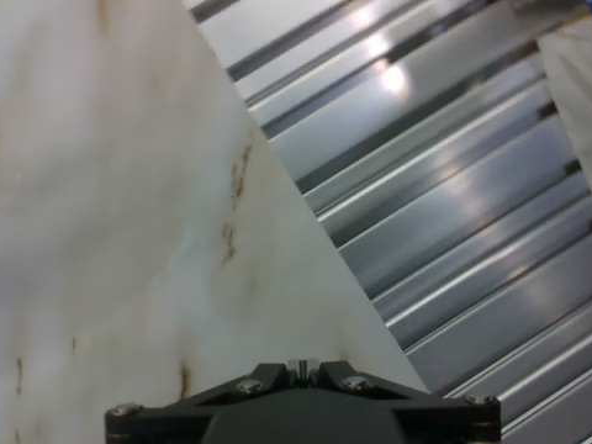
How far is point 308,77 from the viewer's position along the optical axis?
344 millimetres

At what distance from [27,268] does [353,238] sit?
0.20 metres

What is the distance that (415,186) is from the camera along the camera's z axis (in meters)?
0.35

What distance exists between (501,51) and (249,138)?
168 mm

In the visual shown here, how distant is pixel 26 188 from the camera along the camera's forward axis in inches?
13.24

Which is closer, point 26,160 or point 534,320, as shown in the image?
point 26,160

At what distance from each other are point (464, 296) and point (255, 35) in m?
0.21

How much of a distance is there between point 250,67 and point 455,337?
214 mm

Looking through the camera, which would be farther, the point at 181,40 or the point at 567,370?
the point at 567,370

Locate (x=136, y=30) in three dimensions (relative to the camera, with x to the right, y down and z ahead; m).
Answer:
(-0.095, -0.114, 0.334)

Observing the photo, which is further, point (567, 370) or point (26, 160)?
point (567, 370)

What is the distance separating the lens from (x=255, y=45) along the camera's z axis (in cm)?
34.1

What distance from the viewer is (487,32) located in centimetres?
34.7

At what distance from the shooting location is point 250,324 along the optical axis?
34.7cm

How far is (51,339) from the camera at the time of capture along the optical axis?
13.46 inches

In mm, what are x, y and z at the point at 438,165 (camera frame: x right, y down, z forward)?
(91, -36, 351)

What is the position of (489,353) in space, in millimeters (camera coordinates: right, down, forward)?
(125, 85, 359)

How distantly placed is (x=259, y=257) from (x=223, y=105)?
95 millimetres

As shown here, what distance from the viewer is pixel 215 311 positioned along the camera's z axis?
0.35 m

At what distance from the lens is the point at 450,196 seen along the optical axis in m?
0.35
